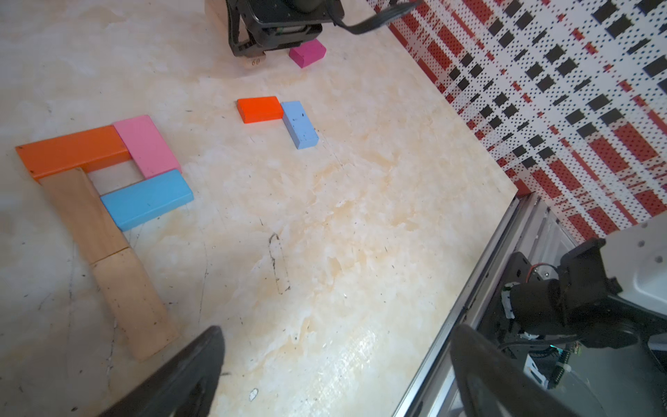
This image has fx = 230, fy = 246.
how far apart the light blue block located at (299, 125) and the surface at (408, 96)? 268mm
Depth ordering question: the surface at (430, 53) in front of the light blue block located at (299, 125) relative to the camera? nope
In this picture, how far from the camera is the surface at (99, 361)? 161mm
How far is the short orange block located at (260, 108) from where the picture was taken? 287mm
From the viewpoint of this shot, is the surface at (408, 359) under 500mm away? yep
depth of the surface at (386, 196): 334mm
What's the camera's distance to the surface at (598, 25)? 375mm
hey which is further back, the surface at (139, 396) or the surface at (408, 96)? the surface at (408, 96)
